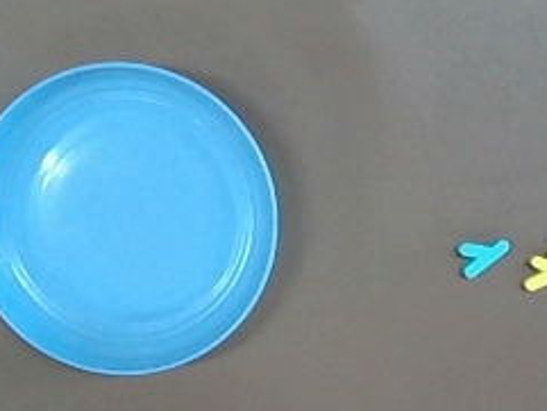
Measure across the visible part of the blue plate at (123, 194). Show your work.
Real span: about 19.7 cm
Edge pixels: (121, 64), (121, 373)
Apparent span = 373 - 64 = 309 px
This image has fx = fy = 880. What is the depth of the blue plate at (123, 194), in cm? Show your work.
Depth = focal length * real span / apparent span = 880 * 19.7 / 309 = 56.1 cm
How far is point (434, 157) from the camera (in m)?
0.577
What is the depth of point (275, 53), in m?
0.565
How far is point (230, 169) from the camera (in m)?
0.564
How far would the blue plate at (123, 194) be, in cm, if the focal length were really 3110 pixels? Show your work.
Depth = focal length * real span / apparent span = 3110 * 19.7 / 309 = 198.3 cm
